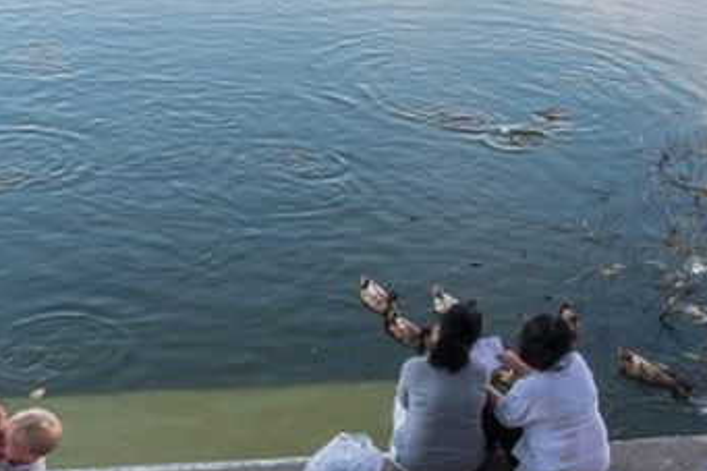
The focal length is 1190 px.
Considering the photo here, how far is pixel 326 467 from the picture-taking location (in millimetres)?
6624

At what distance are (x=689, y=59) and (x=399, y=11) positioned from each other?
4374 millimetres

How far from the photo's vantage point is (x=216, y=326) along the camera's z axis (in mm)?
11202

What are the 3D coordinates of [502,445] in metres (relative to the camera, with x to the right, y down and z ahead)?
(0.88, 1.25, 7.23)

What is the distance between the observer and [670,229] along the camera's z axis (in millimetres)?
13454

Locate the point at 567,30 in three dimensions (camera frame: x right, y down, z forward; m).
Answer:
(3.19, -3.10, 19.22)

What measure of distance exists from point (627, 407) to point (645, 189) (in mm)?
4736

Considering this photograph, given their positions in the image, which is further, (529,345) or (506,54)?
(506,54)

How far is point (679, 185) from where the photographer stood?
14559mm

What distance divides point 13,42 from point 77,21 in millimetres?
1316

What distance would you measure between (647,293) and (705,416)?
2176 millimetres

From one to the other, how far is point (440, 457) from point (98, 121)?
30.9 feet

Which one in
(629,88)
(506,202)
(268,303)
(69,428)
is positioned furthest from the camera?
(629,88)

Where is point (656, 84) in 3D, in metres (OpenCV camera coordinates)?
(4.11, -2.06, 17.51)

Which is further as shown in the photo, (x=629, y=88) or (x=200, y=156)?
(x=629, y=88)

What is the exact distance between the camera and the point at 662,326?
38.0ft

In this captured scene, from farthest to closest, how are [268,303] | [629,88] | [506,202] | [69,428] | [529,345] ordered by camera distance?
[629,88]
[506,202]
[268,303]
[69,428]
[529,345]

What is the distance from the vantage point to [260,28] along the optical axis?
18.6m

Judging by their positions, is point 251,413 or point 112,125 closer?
point 251,413

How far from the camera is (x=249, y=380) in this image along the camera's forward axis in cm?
1051

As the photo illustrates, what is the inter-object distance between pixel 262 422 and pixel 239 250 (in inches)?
126

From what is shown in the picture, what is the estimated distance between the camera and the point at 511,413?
700 centimetres

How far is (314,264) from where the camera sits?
40.5ft
